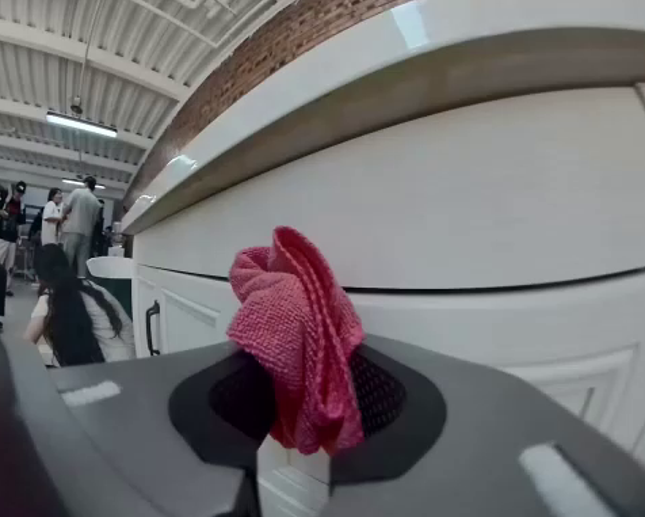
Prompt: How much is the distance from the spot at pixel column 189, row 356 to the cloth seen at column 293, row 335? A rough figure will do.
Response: About 4 centimeters

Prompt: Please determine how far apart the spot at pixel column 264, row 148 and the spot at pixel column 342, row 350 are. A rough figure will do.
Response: About 13 centimeters

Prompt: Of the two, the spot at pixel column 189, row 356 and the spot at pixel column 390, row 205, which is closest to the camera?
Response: The spot at pixel column 189, row 356

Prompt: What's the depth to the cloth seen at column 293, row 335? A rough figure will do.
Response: About 8 centimeters

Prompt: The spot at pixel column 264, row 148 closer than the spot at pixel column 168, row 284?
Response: Yes

